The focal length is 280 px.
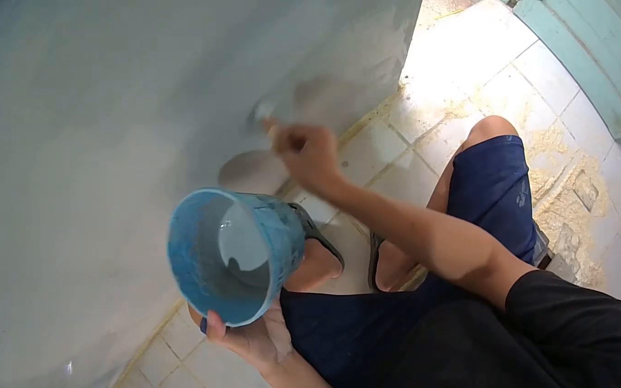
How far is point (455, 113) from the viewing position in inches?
33.48

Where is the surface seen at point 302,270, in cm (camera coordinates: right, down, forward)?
(-2.3, 19.0, 68.6)

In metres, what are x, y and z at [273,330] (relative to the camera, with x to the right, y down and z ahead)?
(-0.054, 0.177, 0.338)

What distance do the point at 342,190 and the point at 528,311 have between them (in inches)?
10.89

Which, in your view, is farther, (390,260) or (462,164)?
(390,260)

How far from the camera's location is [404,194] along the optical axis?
33.40 inches

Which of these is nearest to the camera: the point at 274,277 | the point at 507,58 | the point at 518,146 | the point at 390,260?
the point at 274,277

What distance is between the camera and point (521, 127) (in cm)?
80.7

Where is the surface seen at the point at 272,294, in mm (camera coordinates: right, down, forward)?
(-39, 96, 260)

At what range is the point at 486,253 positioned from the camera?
0.305m

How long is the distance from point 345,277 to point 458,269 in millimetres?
558

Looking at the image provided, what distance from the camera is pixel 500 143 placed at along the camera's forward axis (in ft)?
1.426

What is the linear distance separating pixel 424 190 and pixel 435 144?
16.4cm

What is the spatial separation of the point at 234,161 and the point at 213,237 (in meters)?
0.197

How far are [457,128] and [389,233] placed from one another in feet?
2.205

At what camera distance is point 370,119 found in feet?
2.970

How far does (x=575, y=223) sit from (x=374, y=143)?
0.854 m

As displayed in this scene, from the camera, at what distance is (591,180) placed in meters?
0.706

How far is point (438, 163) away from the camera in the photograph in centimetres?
84.2

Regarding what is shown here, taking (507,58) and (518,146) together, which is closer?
(518,146)

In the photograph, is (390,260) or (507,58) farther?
(507,58)

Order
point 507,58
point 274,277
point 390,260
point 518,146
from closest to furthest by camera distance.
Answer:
point 274,277, point 518,146, point 390,260, point 507,58

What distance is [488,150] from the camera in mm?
444
